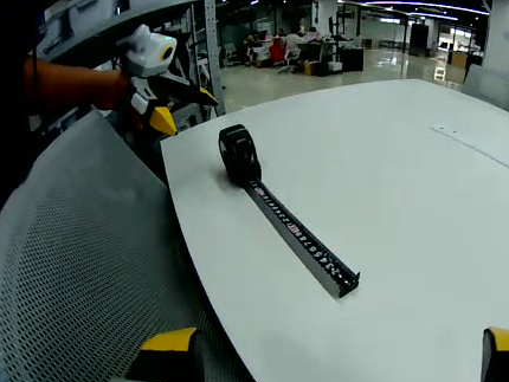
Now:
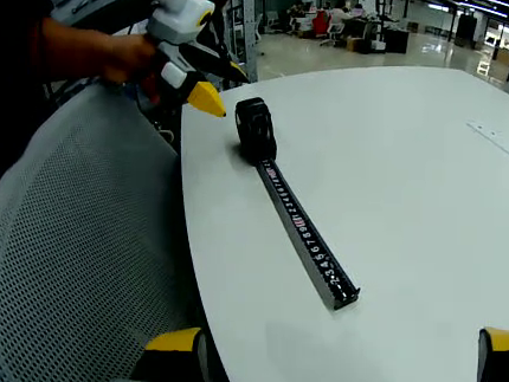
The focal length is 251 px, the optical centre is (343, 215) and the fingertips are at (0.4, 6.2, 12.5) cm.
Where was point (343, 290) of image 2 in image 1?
[345, 278]
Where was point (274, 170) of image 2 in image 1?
[261, 189]
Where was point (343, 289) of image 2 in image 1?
[344, 277]
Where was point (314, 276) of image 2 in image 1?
[315, 270]
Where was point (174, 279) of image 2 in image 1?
[181, 292]
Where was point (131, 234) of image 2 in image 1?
[137, 252]
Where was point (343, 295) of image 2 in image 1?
[346, 283]
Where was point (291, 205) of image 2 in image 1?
[284, 215]
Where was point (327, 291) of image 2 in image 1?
[330, 281]
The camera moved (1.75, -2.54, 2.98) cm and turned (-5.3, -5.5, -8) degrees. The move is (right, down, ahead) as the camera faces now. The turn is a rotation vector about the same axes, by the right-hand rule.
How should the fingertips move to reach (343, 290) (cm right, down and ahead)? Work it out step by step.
In image 1: (345, 278)
Lens distortion: small
With the camera's turn undone = (345, 278) rotated by (5.3, 5.5, 8) degrees = (362, 255)
Disparity in y = 255 - 290 = -35 px
Pixels from centre = 255 - 215 = 40 px
Depth = (focal length * move down - pixels from centre * move ahead) / disparity = (251 * (-2.54) - 40 * 2.98) / (-35) = (-637.54 - 119.2) / (-35) = -756.74 / (-35) = 21.6 cm
Right of the camera = (x - centre x) * depth / focal length = (343 - 343) * 21.6 / 251 = 0.0 cm
Down from the camera = (y - centre y) * depth / focal length = (290 - 215) * 21.6 / 251 = 6.5 cm
From the fingertips = (right, down, depth) - fingertips = (0.0, 6.5, 21.6) - (0.4, 6.2, 12.5) = (-0.4, 0.3, 9.1) cm
Would the fingertips close on that exact spot? no
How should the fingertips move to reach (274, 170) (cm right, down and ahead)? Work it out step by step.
In image 1: (261, 189)
Lens distortion: small
With the camera's turn undone = (261, 189) rotated by (5.3, 5.5, 8) degrees = (292, 157)
Disparity in x = 292 - 274 = 18 px
Pixels from centre = 292 - 343 = -51 px
Depth = (focal length * move right - pixels from centre * move ahead) / disparity = (251 * 1.75 - (-51) * 2.98) / 18 = (439.25 - (-151.98)) / 18 = 591.23 / 18 = 32.8 cm
Right of the camera ≈ -9.4 cm
Down from the camera ≈ -6.1 cm
From the fingertips = (right, down, depth) - fingertips = (-9.4, -6.1, 32.8) - (0.4, 6.2, 12.5) = (-9.8, -12.3, 20.3) cm
Would the fingertips close on that exact spot? no
